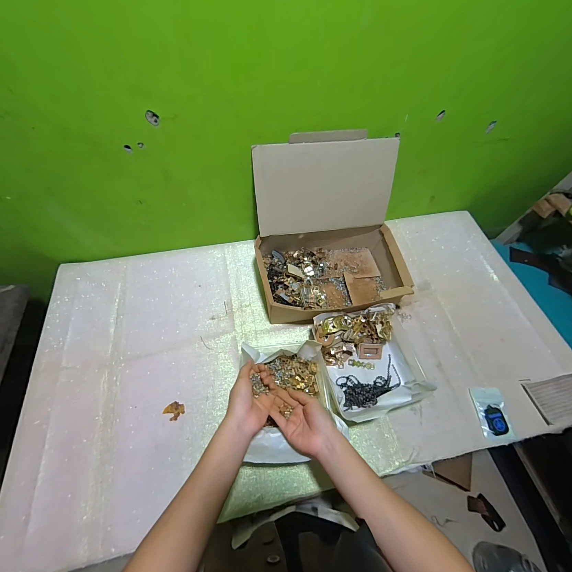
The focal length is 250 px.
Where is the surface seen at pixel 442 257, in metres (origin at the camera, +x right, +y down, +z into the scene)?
(0.445, -0.081, 0.714)

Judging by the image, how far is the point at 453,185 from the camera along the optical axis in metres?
0.74

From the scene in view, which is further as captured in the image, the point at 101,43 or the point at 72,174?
the point at 72,174

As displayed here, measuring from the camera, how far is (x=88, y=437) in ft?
1.58

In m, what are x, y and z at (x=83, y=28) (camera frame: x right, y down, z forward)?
(-0.261, -0.333, 0.325)

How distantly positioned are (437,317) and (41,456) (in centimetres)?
87.4

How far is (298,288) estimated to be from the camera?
60.0cm

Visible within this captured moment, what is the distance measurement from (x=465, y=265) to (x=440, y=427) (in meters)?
0.43

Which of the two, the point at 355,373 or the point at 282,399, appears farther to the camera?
the point at 355,373

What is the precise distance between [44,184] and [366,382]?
0.74 m

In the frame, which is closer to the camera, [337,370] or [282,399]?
[282,399]

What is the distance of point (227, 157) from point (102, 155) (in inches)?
8.69

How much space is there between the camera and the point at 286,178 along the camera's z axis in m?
0.55

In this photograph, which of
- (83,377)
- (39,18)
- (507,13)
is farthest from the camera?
(83,377)

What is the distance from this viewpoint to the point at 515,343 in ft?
1.94

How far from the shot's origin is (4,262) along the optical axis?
60.0 centimetres

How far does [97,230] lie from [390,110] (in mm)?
696

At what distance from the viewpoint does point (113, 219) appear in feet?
1.90

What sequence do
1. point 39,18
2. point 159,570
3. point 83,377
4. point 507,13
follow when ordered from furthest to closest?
point 83,377 > point 507,13 > point 39,18 > point 159,570

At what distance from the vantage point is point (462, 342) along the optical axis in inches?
23.94

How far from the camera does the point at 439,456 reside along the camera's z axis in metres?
0.49

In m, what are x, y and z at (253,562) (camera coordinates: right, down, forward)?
(-0.031, 0.261, 0.237)

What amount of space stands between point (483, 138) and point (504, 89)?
0.10 m
